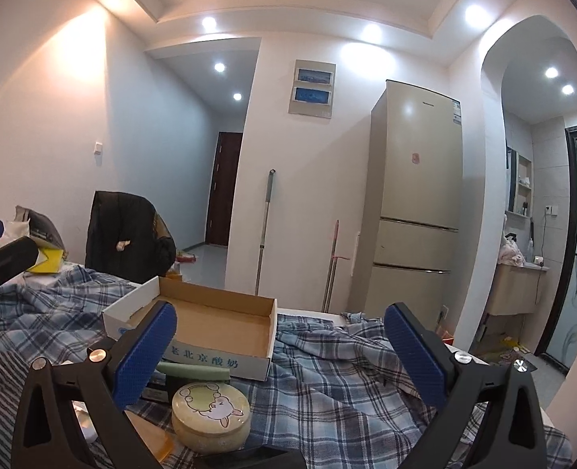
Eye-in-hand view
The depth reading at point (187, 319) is 38 centimetres.
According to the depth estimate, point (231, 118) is 424 centimetres from the camera.
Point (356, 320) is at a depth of 47 centimetres.
